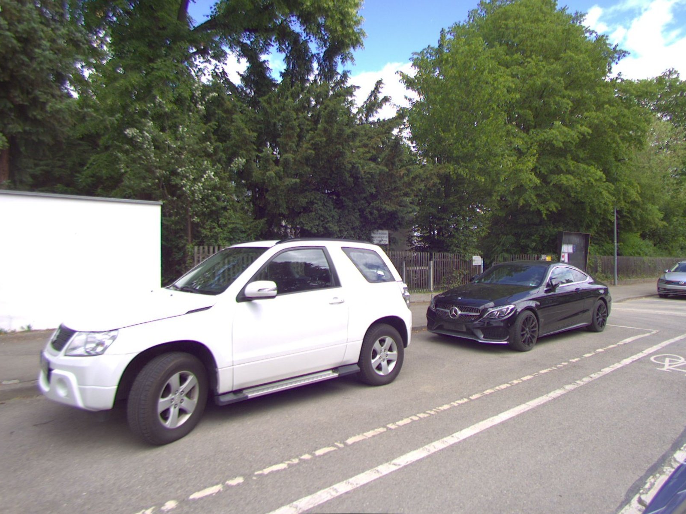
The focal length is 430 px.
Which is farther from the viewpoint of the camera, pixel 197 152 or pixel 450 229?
pixel 450 229

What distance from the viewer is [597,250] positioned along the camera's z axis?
20776 millimetres

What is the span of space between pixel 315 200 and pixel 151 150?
396cm

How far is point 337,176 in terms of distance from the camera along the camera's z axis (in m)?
10.2

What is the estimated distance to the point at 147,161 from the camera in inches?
373

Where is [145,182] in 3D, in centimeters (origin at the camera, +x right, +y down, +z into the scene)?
(-427, -156, 929)

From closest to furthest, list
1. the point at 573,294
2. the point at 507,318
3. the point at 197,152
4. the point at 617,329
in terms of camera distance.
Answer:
the point at 507,318, the point at 573,294, the point at 617,329, the point at 197,152

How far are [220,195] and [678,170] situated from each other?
32.4 m

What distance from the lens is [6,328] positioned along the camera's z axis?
7297 mm

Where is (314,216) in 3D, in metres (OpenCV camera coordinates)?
(-0.67, -0.94, 10.06)

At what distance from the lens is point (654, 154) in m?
30.9

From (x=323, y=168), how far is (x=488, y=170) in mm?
5477

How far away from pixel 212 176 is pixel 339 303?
5327mm

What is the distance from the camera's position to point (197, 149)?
970 centimetres

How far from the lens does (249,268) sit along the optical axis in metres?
3.98

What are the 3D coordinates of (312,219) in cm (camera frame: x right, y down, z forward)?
(-72, -85, 1006)

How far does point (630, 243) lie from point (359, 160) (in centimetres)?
2155

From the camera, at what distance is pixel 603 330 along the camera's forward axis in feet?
27.5

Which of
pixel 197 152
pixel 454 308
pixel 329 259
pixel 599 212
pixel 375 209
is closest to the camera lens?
pixel 329 259

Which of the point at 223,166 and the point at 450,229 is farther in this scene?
the point at 450,229

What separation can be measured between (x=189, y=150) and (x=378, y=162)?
4.67 metres

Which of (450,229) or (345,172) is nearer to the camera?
(345,172)

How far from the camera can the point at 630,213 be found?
21.1 metres
